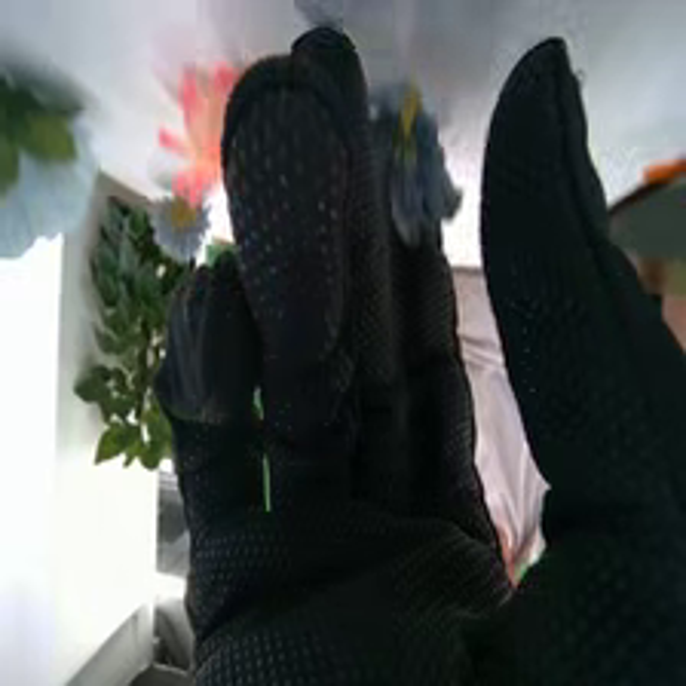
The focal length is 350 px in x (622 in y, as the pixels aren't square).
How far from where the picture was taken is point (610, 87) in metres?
0.086

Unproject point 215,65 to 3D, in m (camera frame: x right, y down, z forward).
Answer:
(-0.038, -0.045, 0.100)

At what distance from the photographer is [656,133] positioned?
0.327ft

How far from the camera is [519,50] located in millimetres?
82

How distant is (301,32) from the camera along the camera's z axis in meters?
0.085

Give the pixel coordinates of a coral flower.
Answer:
(203, 130)

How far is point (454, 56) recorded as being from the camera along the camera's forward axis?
0.085 meters

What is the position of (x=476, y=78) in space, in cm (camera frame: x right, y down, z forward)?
(3.4, -3.9, 9.0)

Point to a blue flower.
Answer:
[418, 169]

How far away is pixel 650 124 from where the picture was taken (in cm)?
9.6

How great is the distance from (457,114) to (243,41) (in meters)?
0.062

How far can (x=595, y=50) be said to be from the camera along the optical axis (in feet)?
0.253

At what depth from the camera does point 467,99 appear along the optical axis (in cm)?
9.7
